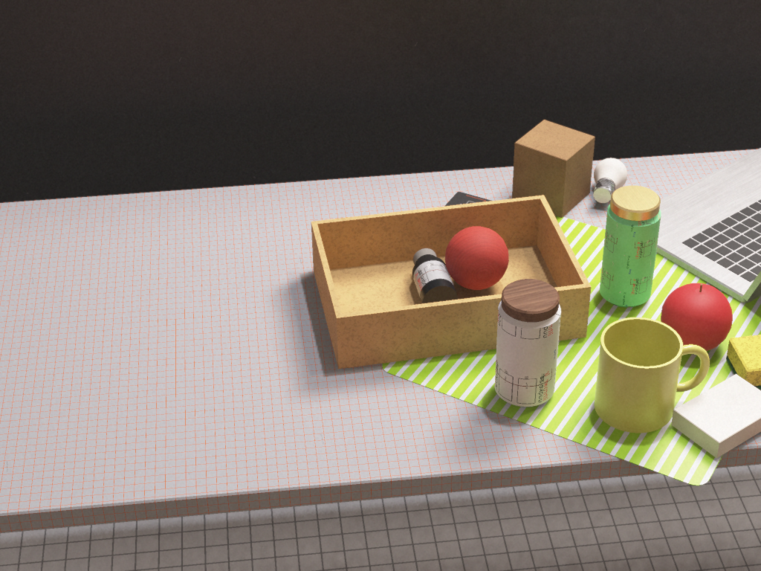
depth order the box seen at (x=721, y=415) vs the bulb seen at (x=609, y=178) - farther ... the bulb
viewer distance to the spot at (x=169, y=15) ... 201cm
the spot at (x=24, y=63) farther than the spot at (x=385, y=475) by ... 52cm
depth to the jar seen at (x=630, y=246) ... 168cm
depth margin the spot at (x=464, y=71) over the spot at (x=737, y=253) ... 31cm
